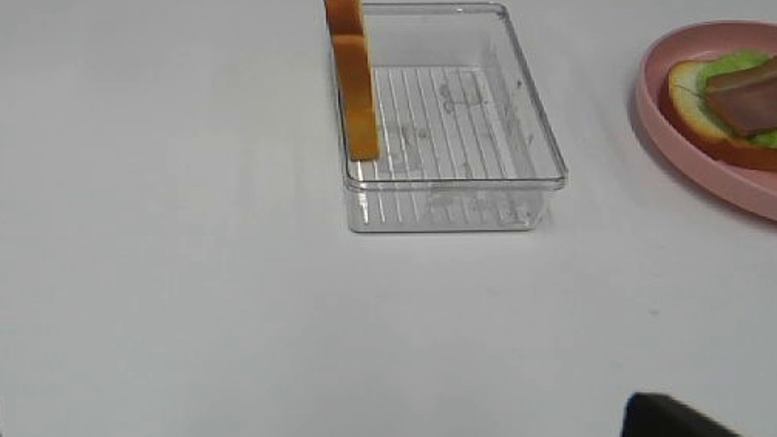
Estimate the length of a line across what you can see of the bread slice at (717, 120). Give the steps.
Actual size ≈ 9.7 cm
Opposite edges: (669, 75), (770, 170)
Apparent size = sqrt((770 - 669)^2 + (170 - 75)^2) = 139 px
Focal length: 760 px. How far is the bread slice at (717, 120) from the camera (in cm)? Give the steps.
Depth = focal length * actual size / apparent size = 760 * 9.7 / 139 = 53.0 cm
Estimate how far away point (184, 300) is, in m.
0.443
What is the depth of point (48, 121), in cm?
54.1
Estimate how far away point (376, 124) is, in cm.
50.2
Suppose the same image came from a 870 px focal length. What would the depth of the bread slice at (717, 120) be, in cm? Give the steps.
Depth = focal length * actual size / apparent size = 870 * 9.7 / 139 = 60.7 cm
